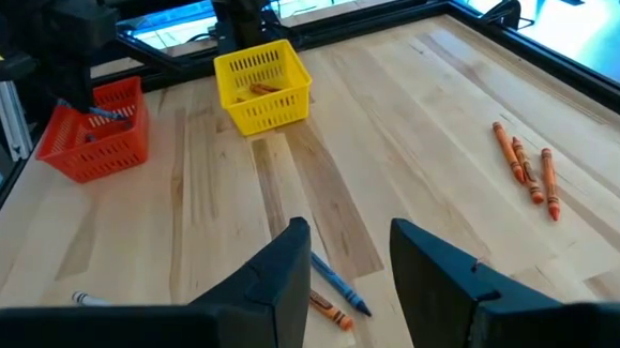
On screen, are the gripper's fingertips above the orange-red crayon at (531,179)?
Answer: No
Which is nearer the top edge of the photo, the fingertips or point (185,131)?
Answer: Point (185,131)
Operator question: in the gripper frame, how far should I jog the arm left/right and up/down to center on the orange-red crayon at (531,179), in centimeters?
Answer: Right 19.1 centimeters, down 6.7 centimeters
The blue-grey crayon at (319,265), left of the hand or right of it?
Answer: Left
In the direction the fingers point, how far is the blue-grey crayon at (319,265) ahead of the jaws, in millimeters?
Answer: Around 158 millimeters
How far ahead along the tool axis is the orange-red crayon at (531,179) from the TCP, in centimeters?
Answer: Around 21.6 centimeters
